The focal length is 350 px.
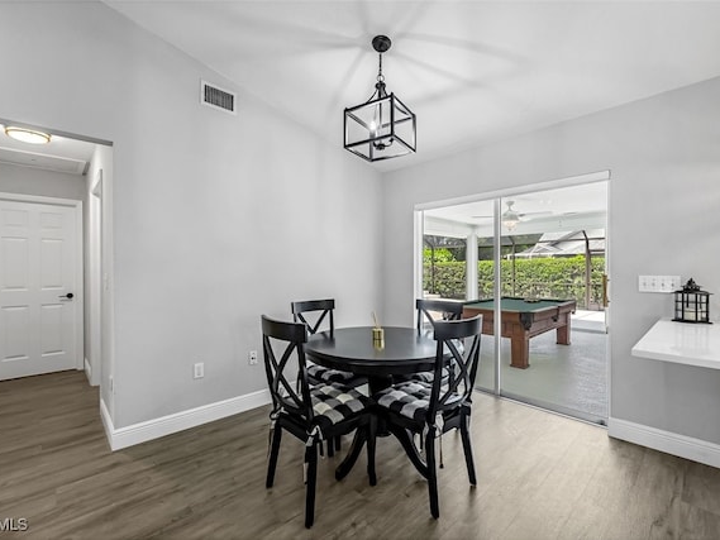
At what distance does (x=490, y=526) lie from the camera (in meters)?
1.79

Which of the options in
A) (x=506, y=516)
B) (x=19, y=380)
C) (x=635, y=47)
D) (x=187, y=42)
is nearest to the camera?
(x=506, y=516)

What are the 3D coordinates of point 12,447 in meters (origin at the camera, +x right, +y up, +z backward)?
(-2.53, -1.28, -2.46)

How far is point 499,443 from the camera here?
265 cm

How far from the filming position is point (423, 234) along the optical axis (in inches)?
174

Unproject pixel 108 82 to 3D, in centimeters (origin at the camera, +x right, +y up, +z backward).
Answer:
(-180, 134, -245)

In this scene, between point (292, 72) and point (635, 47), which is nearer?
point (635, 47)

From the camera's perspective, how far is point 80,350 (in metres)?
4.39

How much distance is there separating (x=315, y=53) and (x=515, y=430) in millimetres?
3332

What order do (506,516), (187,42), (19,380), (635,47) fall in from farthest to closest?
(19,380)
(187,42)
(635,47)
(506,516)

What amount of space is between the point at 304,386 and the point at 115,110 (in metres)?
2.39

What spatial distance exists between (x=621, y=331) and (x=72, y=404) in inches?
190

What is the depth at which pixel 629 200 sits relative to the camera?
277 cm

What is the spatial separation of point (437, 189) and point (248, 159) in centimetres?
209

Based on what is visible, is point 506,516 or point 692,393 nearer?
point 506,516

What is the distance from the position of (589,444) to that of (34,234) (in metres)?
6.03

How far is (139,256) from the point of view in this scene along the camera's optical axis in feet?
8.50

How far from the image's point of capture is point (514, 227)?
11.8 feet

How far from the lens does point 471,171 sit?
12.4ft

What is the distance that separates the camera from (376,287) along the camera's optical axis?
4595 millimetres

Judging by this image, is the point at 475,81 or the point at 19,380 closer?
the point at 475,81

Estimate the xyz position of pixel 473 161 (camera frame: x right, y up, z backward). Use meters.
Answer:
(1.18, 1.14, -3.75)

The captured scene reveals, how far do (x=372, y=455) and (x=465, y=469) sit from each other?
64 cm
